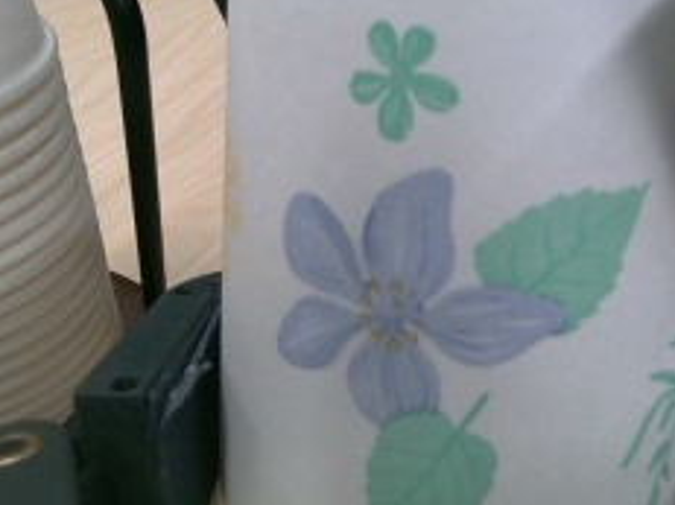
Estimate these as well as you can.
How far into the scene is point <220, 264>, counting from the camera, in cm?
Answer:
25.5 cm
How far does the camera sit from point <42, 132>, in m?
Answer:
0.130 m
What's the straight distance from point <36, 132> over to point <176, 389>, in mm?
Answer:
85 mm
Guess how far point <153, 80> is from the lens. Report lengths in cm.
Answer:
37.0 cm
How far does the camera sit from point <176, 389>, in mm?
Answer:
65 mm
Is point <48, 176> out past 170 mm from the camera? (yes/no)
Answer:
no
